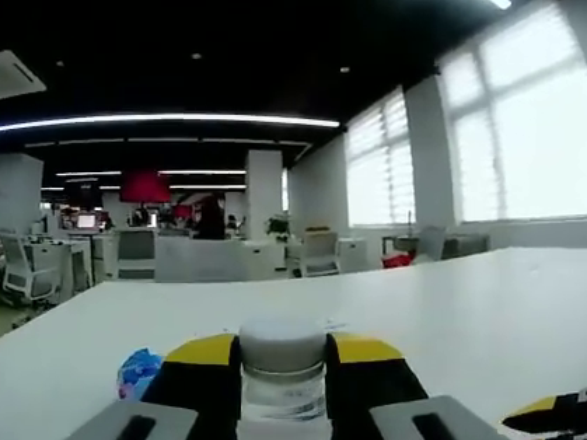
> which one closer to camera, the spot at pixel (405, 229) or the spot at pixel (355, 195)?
The spot at pixel (405, 229).
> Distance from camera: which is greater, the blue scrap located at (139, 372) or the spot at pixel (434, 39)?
The spot at pixel (434, 39).
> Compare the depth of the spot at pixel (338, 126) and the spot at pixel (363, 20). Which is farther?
The spot at pixel (338, 126).
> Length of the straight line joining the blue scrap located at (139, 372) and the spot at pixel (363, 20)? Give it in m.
3.03 m.
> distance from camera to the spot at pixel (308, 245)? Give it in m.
3.47 m.
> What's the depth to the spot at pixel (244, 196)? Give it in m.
5.30 m.
